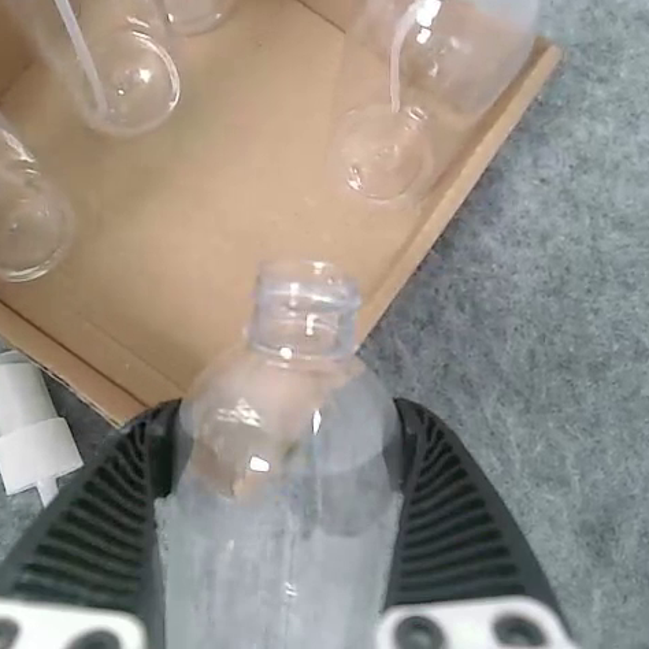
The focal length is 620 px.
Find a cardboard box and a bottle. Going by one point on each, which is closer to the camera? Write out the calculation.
Cardboard box: at (210, 196), depth ~ 22.0 cm
Bottle: at (280, 518), depth ~ 12.4 cm
Compare the depths: 12.4 < 22.0
Closer to the camera: bottle
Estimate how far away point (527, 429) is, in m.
0.215
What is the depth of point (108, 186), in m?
0.219
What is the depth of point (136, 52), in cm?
22.1
